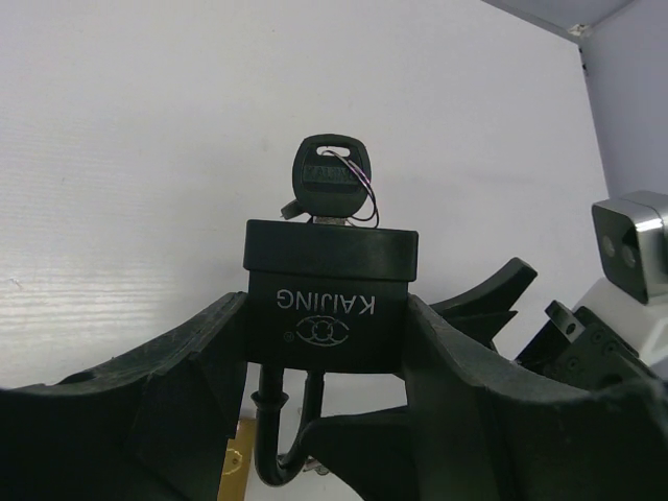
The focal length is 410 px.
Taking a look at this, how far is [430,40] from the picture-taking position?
0.45 m

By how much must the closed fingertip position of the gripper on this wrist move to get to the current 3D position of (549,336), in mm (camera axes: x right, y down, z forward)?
(114, 26, 61)

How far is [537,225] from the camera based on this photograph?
1.590 feet

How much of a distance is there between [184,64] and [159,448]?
30.7 cm

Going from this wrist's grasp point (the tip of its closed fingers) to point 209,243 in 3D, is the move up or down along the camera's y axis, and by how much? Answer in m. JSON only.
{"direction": "up", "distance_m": 0.024}

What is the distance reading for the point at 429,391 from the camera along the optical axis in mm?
98

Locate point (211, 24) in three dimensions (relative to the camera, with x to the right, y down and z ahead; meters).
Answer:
(-0.102, -0.184, 0.324)

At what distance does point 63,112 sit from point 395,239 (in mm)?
252

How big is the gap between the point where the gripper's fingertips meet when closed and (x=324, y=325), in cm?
2.3

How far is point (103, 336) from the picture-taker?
9.81 inches

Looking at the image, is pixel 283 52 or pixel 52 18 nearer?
pixel 52 18

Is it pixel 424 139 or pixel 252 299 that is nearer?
pixel 252 299

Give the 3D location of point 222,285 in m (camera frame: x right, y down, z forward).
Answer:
(-0.082, 0.022, 0.290)

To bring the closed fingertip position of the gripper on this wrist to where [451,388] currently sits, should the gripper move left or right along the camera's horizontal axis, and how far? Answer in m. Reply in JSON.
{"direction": "right", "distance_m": 0.027}

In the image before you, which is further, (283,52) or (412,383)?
(283,52)

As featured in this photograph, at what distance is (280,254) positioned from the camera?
0.419ft

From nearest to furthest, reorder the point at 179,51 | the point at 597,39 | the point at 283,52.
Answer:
the point at 179,51
the point at 283,52
the point at 597,39

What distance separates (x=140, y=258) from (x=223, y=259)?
0.180ft

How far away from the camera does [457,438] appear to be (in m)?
0.07

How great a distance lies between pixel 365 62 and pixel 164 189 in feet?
0.77

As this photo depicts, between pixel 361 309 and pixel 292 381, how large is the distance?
0.642ft

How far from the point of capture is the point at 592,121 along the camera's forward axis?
0.60 m

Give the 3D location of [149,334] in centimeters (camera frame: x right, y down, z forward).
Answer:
(-12.2, 5.2, 26.2)

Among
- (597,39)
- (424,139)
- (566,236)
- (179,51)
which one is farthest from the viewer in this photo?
(597,39)

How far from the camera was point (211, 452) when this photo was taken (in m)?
0.10

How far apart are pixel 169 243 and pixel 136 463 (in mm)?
231

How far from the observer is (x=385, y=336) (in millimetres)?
129
